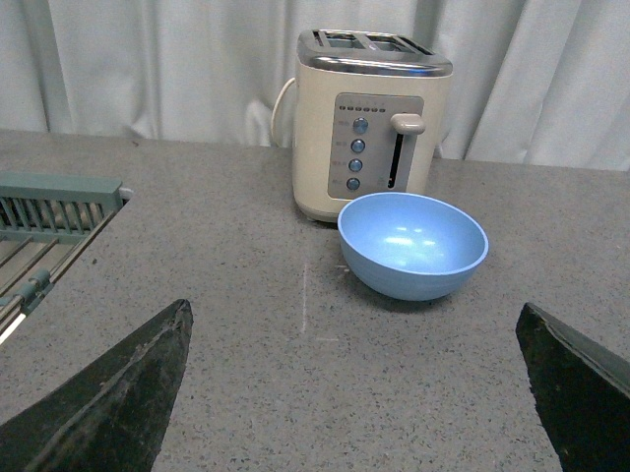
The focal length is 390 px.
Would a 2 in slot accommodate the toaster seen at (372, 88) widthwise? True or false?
false
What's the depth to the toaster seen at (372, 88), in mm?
Somewhere near 370 mm.
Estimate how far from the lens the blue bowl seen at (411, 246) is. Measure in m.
About 0.421 m from the camera.
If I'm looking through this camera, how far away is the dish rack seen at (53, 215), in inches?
21.1 in.
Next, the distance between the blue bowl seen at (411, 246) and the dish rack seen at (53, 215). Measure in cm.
I get 48.0 cm.
